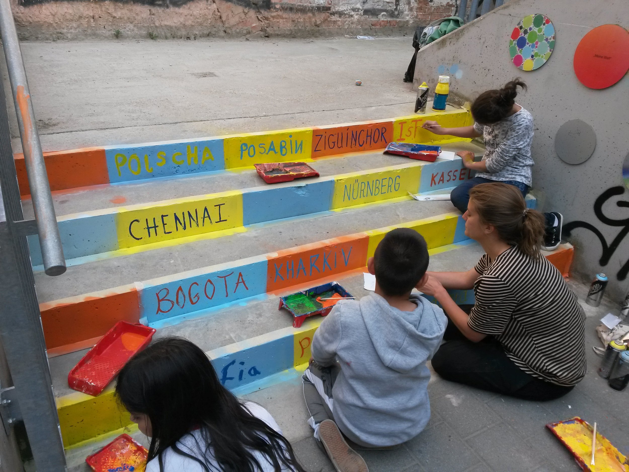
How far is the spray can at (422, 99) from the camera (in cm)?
486.3
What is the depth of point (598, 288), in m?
3.865
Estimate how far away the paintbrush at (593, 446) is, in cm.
253.3
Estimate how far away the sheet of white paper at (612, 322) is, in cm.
362.1
